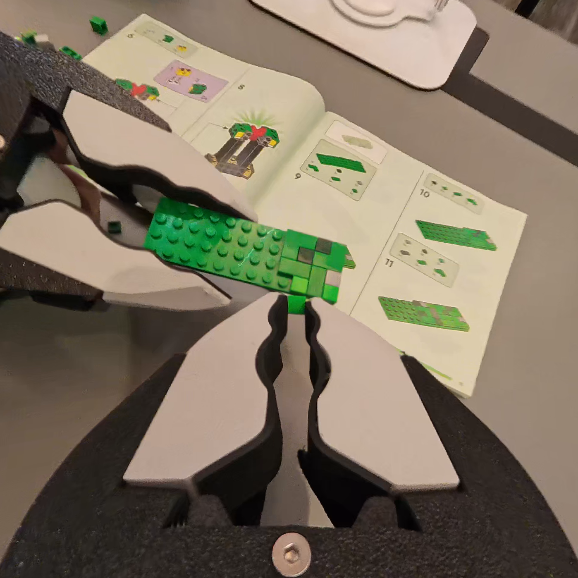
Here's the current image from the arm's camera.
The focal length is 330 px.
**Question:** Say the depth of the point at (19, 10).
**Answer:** 317 mm

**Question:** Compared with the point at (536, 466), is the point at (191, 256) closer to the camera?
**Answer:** Yes

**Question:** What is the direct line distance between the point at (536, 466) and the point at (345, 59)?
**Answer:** 386 mm

